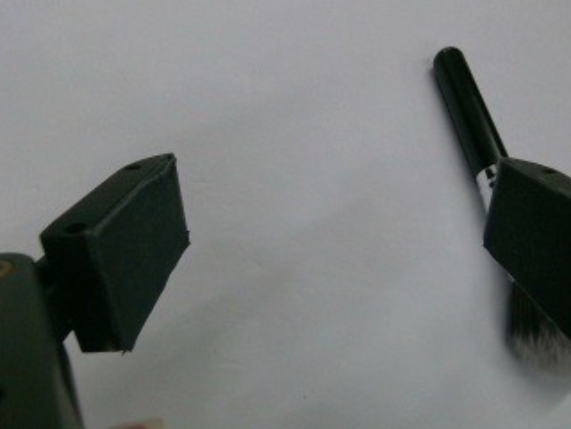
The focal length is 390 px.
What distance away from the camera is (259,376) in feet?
0.439

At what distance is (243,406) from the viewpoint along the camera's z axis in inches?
5.08

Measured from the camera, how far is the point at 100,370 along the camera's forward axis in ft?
0.427

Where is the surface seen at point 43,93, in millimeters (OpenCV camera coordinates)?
(-105, -53, 177)

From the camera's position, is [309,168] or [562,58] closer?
[309,168]

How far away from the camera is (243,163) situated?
0.172 m

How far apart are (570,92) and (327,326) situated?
0.683 feet

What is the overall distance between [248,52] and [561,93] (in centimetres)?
18.4

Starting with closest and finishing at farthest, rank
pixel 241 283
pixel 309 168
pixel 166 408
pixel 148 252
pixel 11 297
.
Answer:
pixel 11 297, pixel 148 252, pixel 166 408, pixel 241 283, pixel 309 168

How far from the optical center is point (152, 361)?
0.436ft

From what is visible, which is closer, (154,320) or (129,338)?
(129,338)

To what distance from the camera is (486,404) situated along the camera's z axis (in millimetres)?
137

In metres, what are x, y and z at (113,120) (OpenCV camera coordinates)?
(-0.075, -0.041, 0.175)

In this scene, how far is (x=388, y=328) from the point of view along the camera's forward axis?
0.146 metres

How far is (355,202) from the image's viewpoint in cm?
16.9

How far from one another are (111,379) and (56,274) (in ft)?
0.243

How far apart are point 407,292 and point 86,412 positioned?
11.9 cm
